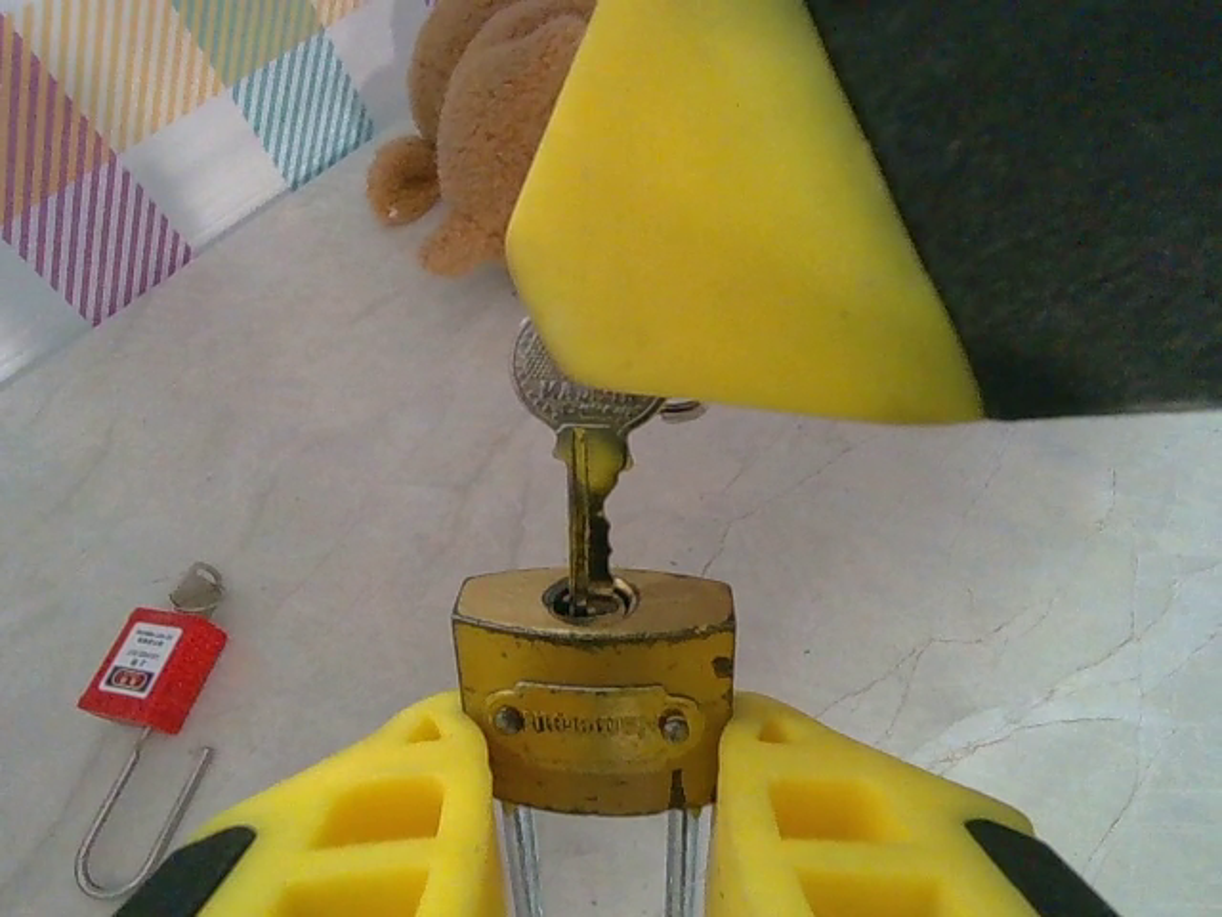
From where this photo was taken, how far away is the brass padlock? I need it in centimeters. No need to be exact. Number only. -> 8
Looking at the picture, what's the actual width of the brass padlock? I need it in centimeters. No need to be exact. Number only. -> 3
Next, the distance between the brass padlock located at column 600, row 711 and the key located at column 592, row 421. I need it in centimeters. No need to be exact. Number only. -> 3
